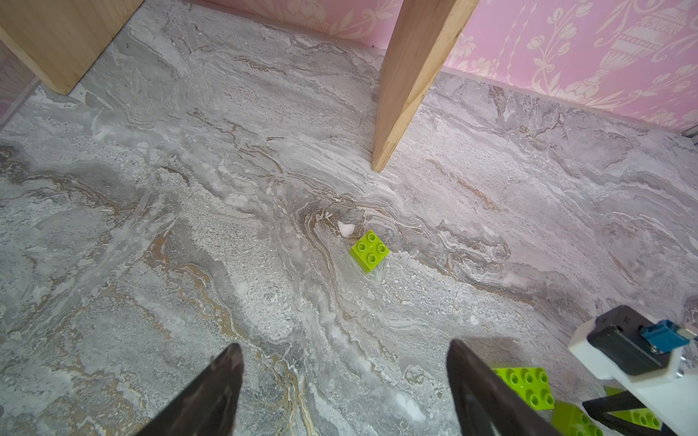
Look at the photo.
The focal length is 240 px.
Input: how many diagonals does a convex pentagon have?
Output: A convex pentagon has five diagonals.
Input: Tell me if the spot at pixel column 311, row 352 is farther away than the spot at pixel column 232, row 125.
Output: no
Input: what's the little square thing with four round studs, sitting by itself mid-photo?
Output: a green toy building brick
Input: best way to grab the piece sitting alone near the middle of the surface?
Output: Line the fingers up with two opposite flat sides and close gently, keeping clear of the studs on top.
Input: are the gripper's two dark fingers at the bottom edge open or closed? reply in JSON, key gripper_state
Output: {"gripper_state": "open"}
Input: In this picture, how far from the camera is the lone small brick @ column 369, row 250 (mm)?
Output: 269 millimetres
